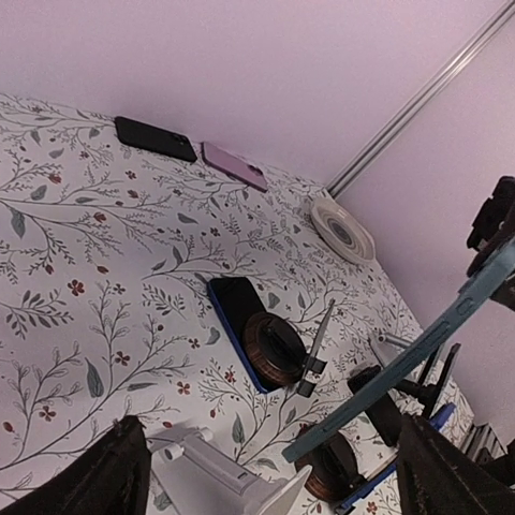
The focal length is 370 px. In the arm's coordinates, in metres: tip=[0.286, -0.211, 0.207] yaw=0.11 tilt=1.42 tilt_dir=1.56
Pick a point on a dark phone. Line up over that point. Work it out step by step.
Dark phone: at (236, 300)
Spot straight below the gripper: (92, 512)
Offset right in the image ≈ 0.090 m
Offset up in the image ≈ 0.265 m
Image right, in the arm's axes = (cos(yaw), sin(yaw)) = (cos(0.11), sin(0.11)) = (0.994, 0.110)
Image up, in the arm's axes = (-sin(yaw), cos(yaw)) = (-0.110, 0.994)
Move = offset right × image right + offset up × image up = 0.090 × (0.994, 0.110) + 0.265 × (-0.110, 0.994) = (0.060, 0.273) m
Goal = tip + move = (0.286, -0.211) + (0.060, 0.273) = (0.346, 0.062) m
Length of the move = √(0.060² + 0.273²) = 0.280 m
Lined up before moving (within 0.02 m)? 0.280 ≥ 0.02, so no
